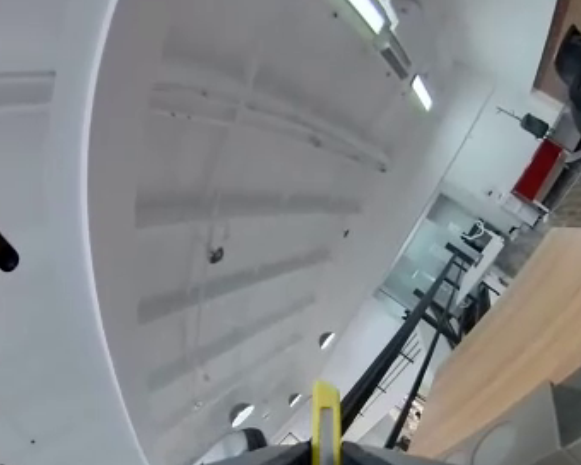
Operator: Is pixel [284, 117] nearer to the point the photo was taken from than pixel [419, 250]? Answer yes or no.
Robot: Yes.
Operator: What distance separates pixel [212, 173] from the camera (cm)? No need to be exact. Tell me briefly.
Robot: About 304 centimeters.
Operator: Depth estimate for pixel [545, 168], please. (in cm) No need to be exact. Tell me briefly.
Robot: Roughly 345 centimeters.
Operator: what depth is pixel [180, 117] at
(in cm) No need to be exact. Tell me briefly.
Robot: Around 234 centimeters.
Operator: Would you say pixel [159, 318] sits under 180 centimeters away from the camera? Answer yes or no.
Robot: No.
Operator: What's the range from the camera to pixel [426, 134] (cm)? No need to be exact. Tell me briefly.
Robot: It's about 534 centimeters away.
